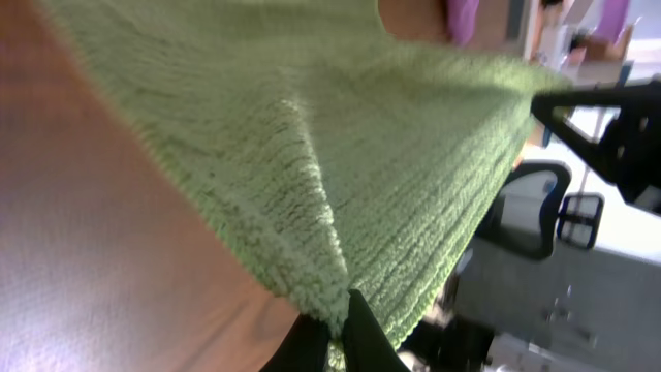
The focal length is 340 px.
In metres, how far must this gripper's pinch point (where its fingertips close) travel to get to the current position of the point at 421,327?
0.475

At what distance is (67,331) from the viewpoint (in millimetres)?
190

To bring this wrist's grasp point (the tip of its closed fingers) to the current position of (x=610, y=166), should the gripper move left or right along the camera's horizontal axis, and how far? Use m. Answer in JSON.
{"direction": "right", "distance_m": 0.188}

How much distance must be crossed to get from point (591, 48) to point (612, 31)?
0.152m

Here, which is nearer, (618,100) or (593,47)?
(618,100)

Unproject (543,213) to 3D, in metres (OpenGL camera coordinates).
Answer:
(0.998, -0.126, -1.576)

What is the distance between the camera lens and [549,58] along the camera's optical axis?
1.078 meters

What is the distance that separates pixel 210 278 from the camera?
264 mm

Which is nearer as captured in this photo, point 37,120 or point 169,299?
point 37,120

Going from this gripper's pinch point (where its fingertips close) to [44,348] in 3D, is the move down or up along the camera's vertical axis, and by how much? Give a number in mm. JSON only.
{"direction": "down", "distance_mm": 56}

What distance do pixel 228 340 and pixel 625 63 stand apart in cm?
187.0

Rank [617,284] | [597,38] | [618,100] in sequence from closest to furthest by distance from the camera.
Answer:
[618,100]
[597,38]
[617,284]

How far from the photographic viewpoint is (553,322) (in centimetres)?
276.7

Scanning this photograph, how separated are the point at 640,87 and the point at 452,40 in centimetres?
38.8

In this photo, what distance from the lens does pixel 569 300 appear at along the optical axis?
2710mm

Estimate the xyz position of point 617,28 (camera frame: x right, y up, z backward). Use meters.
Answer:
(1.145, 0.638, -1.338)

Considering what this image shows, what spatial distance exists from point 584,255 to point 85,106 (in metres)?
3.338

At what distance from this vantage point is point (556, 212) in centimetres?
154.1

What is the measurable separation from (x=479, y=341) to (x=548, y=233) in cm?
136.8

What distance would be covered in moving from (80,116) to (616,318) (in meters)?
3.479

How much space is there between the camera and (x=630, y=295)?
8.245 ft

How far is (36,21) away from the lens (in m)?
0.154

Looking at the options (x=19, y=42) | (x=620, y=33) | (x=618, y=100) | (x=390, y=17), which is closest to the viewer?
(x=19, y=42)

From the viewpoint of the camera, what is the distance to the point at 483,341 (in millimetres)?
463

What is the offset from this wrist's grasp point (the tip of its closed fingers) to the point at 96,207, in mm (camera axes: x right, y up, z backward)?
(-134, 22, -94)

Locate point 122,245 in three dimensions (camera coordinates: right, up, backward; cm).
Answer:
(-13.0, -3.6, -20.5)
